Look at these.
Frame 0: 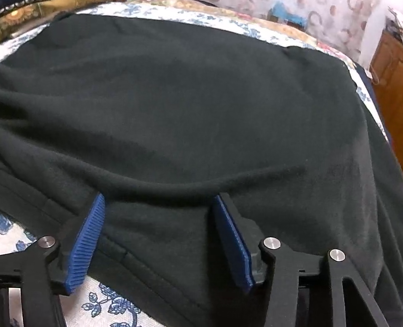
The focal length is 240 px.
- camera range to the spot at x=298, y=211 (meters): 0.125
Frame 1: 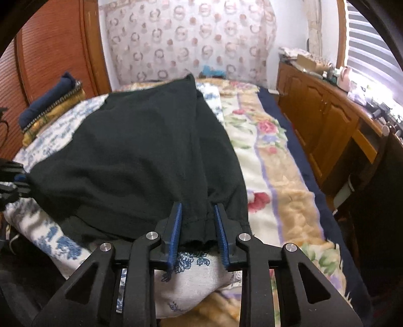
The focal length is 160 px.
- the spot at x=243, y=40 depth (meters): 1.412
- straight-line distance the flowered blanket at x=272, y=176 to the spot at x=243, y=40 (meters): 1.901
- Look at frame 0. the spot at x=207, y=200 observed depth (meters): 0.129
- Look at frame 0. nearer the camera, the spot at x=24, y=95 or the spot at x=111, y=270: spot at x=111, y=270
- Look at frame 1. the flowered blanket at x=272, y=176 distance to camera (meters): 0.499
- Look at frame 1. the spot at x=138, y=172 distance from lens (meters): 0.131
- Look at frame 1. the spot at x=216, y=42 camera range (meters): 1.507
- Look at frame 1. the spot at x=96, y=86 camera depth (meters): 1.135
